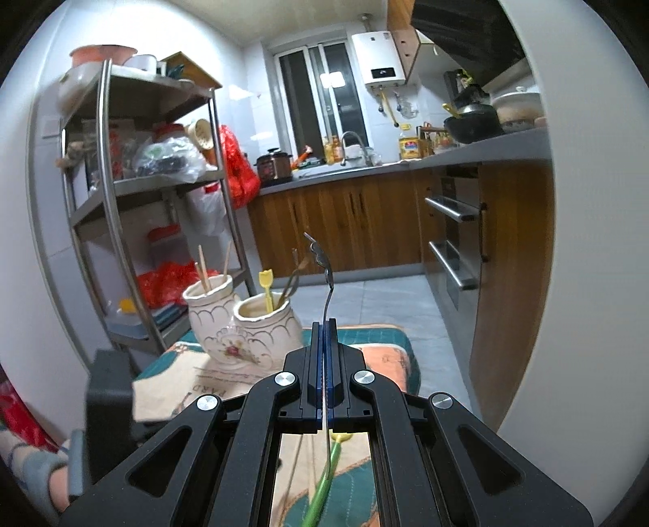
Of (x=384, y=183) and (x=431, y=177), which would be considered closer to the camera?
(x=431, y=177)

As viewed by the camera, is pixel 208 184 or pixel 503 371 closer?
pixel 503 371

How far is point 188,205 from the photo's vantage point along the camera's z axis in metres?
1.066

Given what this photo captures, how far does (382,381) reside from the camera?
0.076 metres

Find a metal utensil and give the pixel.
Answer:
(326, 279)

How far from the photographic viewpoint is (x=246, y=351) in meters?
0.318

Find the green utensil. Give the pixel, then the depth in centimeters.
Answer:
[324, 482], 16.1 centimeters

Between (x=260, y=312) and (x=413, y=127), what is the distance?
192.2 centimetres

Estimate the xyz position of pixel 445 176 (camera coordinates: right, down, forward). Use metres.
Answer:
(0.438, -0.336, 0.794)

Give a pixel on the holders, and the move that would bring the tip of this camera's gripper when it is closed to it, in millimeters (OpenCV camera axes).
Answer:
[243,324], offset (-107, 36, 177)

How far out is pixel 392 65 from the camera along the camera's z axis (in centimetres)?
147.8

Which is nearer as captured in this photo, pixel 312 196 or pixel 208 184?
pixel 208 184

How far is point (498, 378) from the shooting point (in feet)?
1.476

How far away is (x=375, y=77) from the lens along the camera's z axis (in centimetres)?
155.4

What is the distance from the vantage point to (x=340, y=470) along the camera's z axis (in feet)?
0.580

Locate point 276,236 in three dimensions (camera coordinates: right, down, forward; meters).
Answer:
(-0.357, -0.232, 1.810)

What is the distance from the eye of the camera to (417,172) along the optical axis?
52.05 inches

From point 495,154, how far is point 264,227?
1651 millimetres

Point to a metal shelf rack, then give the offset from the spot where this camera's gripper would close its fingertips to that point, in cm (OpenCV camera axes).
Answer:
[121, 202], offset (-81.2, -30.0, 59.7)

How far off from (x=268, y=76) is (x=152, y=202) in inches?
67.10

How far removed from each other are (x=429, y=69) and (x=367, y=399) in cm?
207.5
